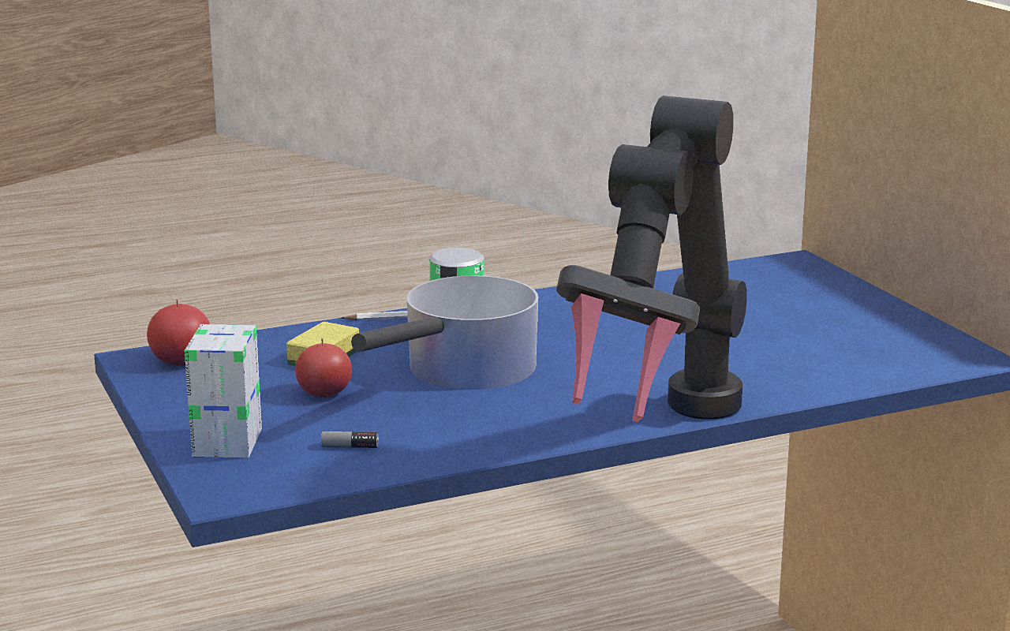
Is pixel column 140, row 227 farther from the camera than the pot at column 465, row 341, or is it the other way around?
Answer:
Pixel column 140, row 227.
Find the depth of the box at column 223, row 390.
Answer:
1.94 m.
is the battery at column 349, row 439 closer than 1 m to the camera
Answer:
No.
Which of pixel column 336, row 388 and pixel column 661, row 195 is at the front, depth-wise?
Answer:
Pixel column 661, row 195.
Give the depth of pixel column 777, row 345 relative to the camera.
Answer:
2.30 m.
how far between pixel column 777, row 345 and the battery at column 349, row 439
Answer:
0.64 m.
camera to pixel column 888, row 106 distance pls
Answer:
2.44 m.
